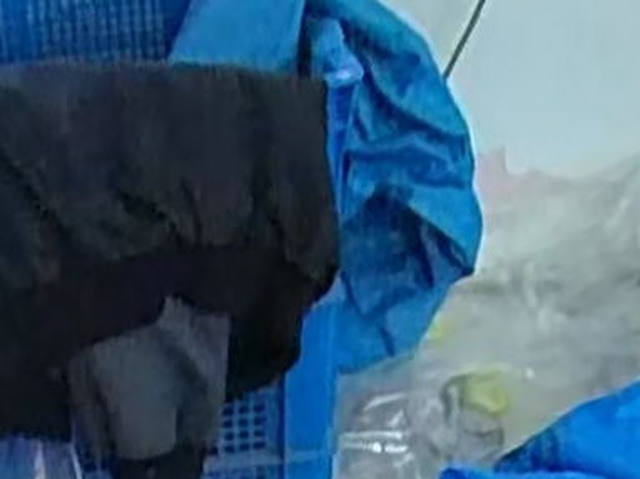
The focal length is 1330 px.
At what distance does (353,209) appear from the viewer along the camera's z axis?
1.342 meters

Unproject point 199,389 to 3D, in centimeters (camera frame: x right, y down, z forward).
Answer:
(-9.6, 12.0, 105.6)

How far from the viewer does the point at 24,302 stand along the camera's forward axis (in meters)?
1.009

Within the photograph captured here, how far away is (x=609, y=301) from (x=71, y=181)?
41.82 inches

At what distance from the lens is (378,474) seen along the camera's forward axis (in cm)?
137.4

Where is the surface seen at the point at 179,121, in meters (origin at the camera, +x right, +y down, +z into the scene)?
(-0.108, -0.091, 1.017)

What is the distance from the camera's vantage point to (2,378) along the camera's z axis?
106.8cm

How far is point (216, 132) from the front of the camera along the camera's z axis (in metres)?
1.060

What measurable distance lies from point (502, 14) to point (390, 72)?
0.493 meters

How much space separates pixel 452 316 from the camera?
1.731m

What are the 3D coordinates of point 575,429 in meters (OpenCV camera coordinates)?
(0.264, 0.201, 1.452)

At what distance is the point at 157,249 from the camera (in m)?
1.026

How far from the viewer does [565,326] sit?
5.893ft

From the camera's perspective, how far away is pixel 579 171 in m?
1.816
